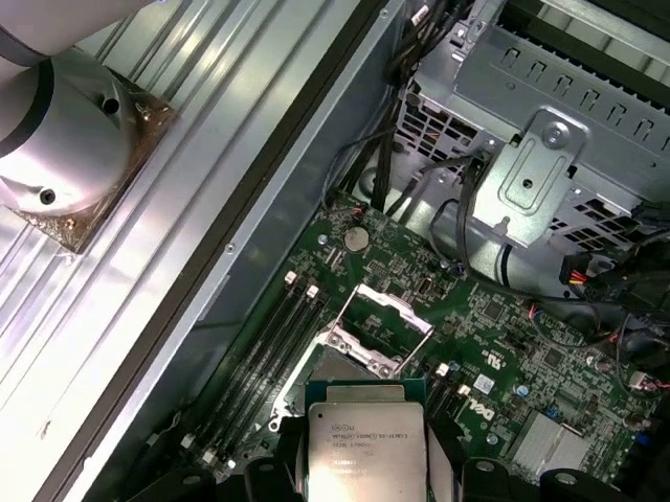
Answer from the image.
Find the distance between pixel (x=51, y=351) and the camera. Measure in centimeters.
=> It's 36.2 centimeters away.
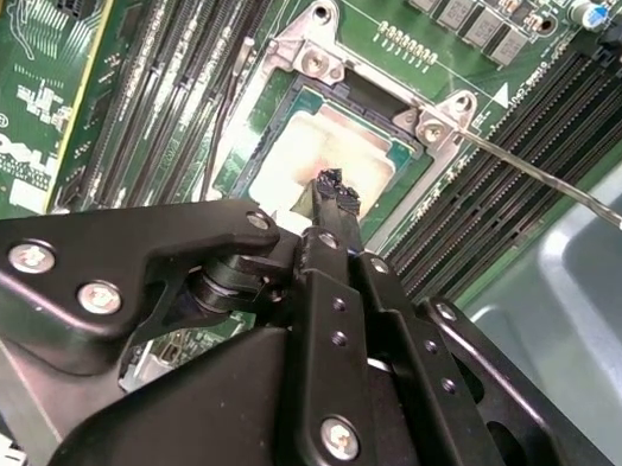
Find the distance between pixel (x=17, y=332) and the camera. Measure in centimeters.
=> It's 6.4 centimeters away.
